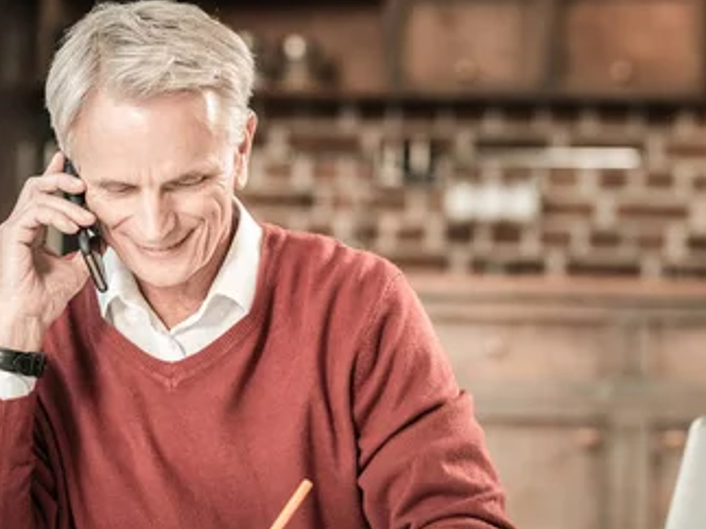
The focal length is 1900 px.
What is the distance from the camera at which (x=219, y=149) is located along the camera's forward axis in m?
2.07

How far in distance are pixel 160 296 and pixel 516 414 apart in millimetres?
2199

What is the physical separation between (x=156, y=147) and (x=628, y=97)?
2.91 m

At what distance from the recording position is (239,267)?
2.16 metres

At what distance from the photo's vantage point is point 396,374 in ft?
6.89

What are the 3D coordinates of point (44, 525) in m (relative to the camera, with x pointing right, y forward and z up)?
(-0.35, 2.11, -0.29)

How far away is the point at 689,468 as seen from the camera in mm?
1495

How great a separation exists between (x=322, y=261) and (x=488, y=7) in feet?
8.80

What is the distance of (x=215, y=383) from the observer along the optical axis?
2.12 meters

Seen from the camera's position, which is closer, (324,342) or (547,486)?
(324,342)

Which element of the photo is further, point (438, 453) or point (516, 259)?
point (516, 259)

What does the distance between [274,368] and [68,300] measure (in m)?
0.24

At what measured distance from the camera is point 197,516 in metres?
2.10

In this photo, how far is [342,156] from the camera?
197 inches

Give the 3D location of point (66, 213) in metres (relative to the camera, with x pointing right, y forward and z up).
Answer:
(-0.31, 2.06, 0.06)

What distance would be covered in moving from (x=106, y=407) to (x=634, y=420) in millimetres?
2311

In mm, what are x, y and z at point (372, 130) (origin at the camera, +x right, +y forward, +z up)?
(51, 5008, 353)

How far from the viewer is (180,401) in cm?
211

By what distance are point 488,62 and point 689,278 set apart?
0.77 metres

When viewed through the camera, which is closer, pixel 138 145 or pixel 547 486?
pixel 138 145

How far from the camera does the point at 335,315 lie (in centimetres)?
215
